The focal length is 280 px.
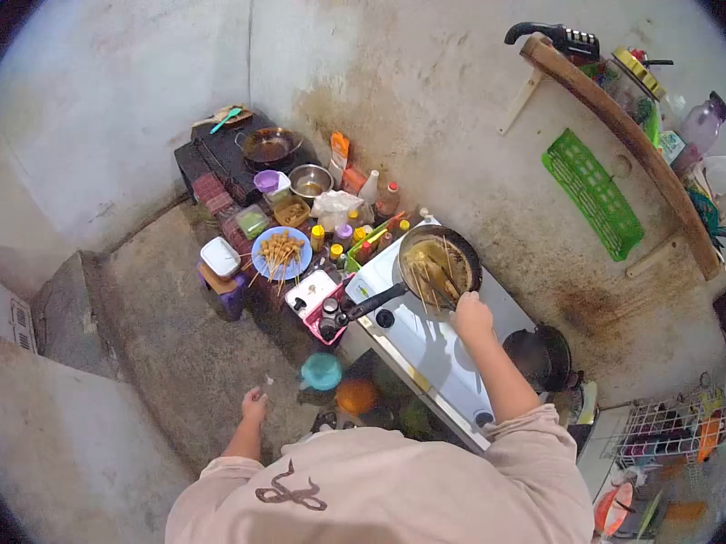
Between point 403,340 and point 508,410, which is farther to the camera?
point 403,340

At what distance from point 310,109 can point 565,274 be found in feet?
4.002

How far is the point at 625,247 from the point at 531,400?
1.501 feet

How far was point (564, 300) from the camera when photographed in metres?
0.728

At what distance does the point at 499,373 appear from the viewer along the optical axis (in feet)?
1.347

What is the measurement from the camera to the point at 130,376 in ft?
3.320

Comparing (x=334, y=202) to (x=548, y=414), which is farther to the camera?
(x=334, y=202)

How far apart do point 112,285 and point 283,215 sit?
53.57 inches

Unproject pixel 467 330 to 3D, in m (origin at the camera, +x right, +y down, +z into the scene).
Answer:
(0.191, 0.107, 0.475)

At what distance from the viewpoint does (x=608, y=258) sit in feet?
1.766

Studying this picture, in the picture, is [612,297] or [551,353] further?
[551,353]

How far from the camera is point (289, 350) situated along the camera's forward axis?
4.509 feet

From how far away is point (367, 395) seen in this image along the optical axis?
4.131 ft

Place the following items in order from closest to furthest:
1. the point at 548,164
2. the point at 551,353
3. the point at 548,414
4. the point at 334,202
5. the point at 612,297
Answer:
the point at 548,414 < the point at 548,164 < the point at 612,297 < the point at 551,353 < the point at 334,202

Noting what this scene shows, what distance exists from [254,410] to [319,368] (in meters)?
0.566

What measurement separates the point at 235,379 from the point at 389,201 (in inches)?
44.12

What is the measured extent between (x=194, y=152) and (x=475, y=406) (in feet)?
5.717

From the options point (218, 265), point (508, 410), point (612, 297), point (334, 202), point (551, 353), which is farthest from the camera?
point (218, 265)

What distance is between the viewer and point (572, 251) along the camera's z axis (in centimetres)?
62.7

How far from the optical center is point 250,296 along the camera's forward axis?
143.4 centimetres

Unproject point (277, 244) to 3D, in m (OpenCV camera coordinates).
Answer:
(-0.326, -0.104, 1.022)

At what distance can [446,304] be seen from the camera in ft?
2.441

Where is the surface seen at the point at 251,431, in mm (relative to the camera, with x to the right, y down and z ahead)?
(-236, 333, 480)
